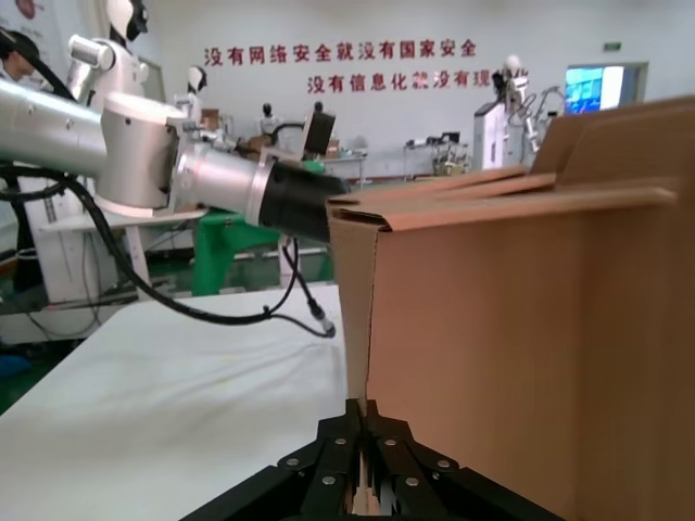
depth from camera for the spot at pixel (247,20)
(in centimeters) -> 476.4 centimeters
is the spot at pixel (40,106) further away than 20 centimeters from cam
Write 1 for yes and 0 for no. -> 1
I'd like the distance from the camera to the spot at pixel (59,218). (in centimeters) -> 189.1 centimeters
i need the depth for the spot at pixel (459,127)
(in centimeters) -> 532.6 centimeters
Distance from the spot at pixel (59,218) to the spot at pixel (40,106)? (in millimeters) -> 1793 millimeters
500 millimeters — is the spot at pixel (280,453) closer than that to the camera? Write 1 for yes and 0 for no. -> 1
